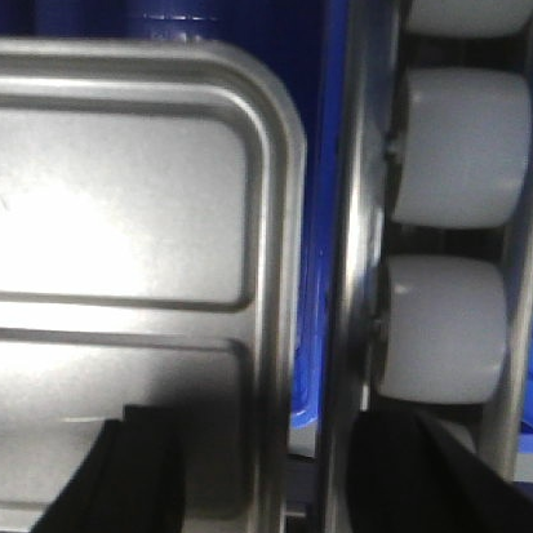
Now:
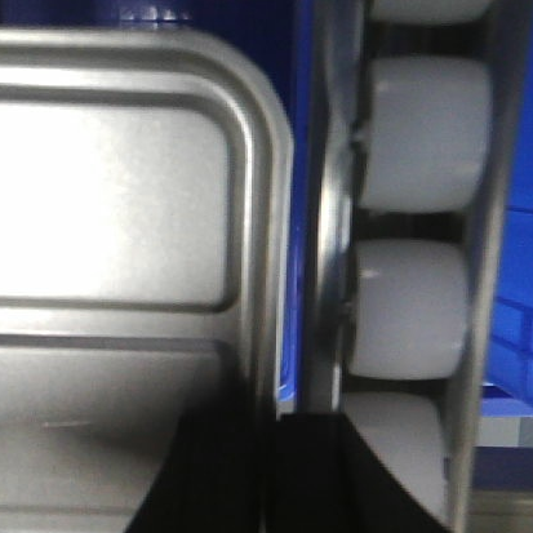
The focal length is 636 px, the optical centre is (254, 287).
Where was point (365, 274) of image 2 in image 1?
[398, 289]
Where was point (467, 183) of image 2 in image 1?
[506, 199]
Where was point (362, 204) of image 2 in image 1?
[394, 217]
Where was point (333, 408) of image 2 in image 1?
hidden
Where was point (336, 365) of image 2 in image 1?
[364, 384]
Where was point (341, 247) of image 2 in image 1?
[372, 261]
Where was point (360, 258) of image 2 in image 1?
[392, 273]
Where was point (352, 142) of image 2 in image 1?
[386, 154]
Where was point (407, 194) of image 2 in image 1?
[442, 208]
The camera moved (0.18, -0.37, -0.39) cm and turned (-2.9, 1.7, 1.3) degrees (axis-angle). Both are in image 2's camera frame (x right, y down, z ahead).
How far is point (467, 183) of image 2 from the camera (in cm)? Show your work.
Same point in image 1: (506, 199)
Lens distortion: small
Without the rotation = (506, 199) rotated by (2.9, -1.7, -1.3) degrees = (484, 162)
Disparity in y = 162 - 183 = -21 px
Pixels from centre = 162 - 287 = -125 px
Depth = (focal length · move down - pixels from centre · move ahead) / disparity = (636 · (-0.37) - (-125) · (-0.39)) / (-21) = (-235.32 - 48.75) / (-21) = -284.07 / (-21) = 13.5 cm
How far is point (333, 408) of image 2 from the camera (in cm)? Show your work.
Same point in image 1: hidden, so can't triangulate
Estimated depth ≈ 13.9 cm
